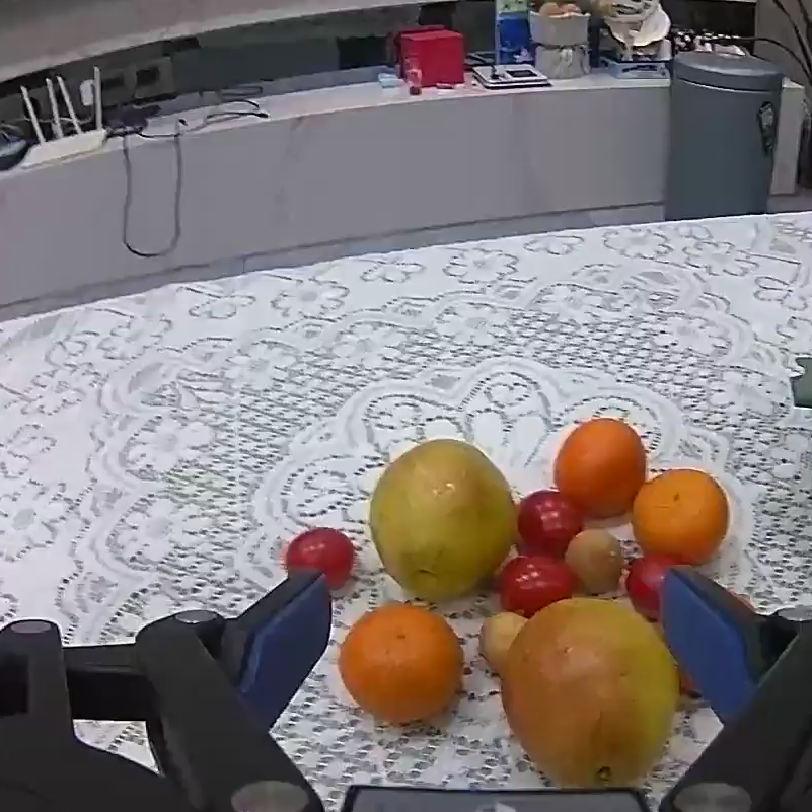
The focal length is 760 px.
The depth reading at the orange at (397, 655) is 10.3 in.
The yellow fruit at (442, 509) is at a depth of 11.8 in.
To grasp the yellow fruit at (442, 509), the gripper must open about 2.4 in.
